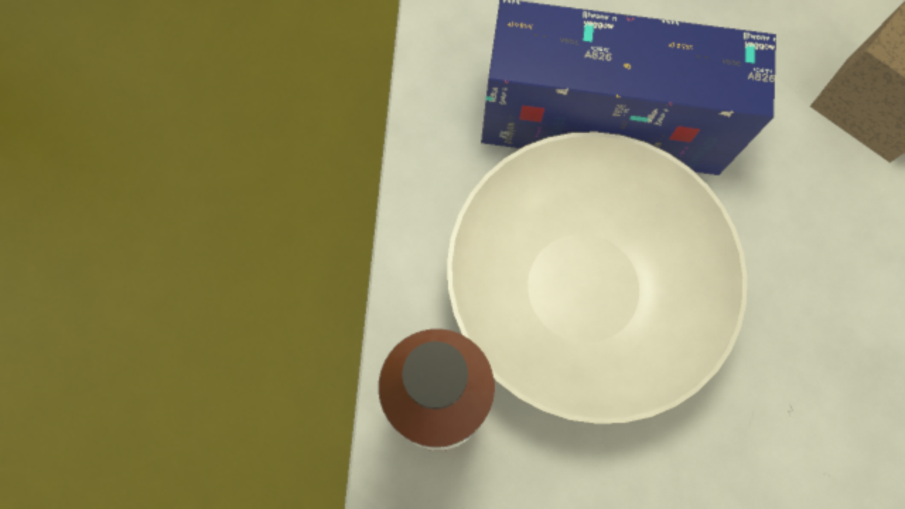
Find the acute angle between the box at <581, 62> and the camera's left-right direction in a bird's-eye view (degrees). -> 8°
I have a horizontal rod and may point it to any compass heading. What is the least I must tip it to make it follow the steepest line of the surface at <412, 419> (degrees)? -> 64°
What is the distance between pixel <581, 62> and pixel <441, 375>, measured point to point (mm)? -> 242 millimeters
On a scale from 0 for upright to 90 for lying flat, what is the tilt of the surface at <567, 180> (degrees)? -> 47°
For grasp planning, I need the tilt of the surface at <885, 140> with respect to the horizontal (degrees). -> 90°
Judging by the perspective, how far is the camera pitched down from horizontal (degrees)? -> 74°
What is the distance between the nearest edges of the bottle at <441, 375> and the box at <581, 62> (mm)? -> 168 millimeters
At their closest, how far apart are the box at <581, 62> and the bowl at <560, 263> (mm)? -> 4 millimeters
